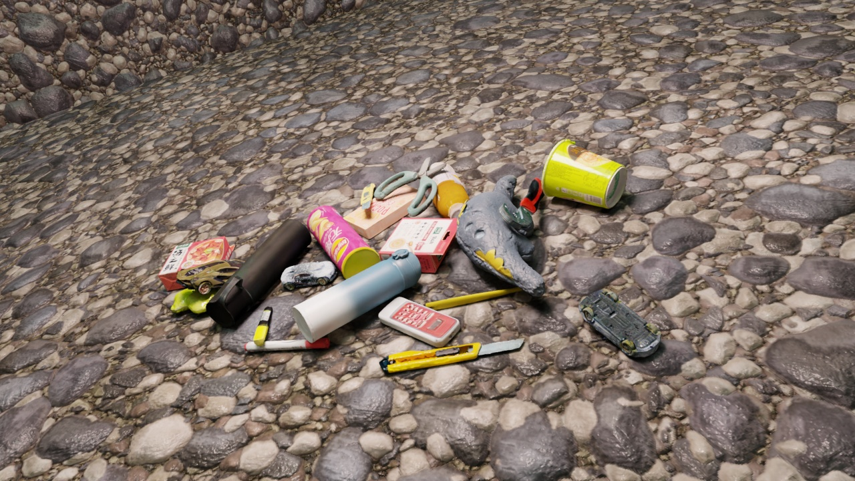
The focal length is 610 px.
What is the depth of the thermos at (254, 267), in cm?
112.2
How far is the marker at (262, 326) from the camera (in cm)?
102.4
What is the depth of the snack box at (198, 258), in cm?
124.0
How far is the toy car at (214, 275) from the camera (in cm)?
114.7
